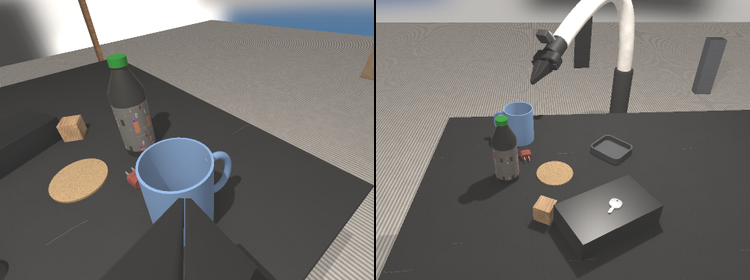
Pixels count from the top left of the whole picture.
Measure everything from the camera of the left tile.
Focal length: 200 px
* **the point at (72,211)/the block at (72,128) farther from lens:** The block at (72,128)
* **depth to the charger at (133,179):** 33.6 cm
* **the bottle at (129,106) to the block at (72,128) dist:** 19.4 cm
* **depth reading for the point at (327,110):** 169.7 cm
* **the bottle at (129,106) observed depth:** 33.8 cm
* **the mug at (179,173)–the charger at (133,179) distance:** 8.6 cm
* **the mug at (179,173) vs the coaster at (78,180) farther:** The coaster
